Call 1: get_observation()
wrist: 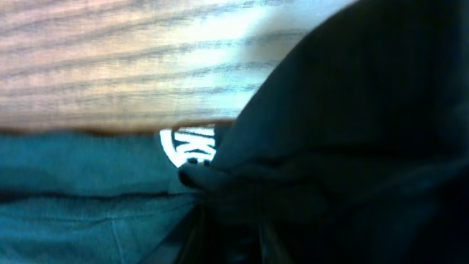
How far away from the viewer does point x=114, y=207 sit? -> around 0.112m
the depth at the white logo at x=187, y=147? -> around 0.100m
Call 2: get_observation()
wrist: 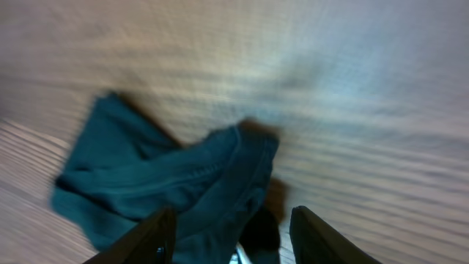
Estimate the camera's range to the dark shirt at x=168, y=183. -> around 0.193m
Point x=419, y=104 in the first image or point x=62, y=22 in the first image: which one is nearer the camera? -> point x=419, y=104 in the first image
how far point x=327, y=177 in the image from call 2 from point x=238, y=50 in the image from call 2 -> around 0.121m
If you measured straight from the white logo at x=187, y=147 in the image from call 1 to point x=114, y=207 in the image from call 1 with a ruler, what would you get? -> around 0.048m
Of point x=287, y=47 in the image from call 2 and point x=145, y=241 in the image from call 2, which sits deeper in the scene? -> point x=287, y=47 in the image from call 2
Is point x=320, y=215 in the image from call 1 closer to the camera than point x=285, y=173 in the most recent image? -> yes
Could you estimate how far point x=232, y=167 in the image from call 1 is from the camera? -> around 0.096m
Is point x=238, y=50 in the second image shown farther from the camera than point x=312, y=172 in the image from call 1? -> yes
